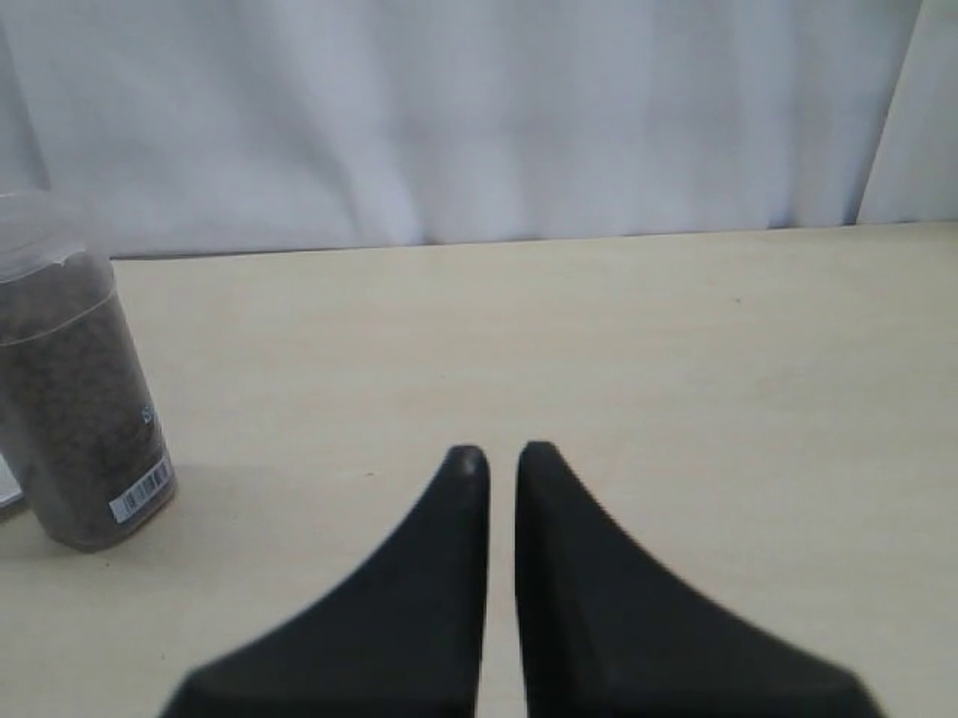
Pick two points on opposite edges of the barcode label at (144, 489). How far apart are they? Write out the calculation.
True span ≈ 3.9 cm
Edges: (114, 515), (171, 467)
Span in pixels = √((171 - 114)² + (515 - 467)²) = 75 px
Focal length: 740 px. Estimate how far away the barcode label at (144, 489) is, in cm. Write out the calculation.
Depth = focal length · true span / span in pixels = 740 · 3.9 / 75 = 38.5 cm
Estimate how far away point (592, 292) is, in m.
0.60
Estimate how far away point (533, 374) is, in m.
0.50
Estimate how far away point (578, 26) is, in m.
0.56
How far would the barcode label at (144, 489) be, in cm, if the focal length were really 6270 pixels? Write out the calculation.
Depth = focal length · true span / span in pixels = 6270 · 3.9 / 75 = 326.0 cm
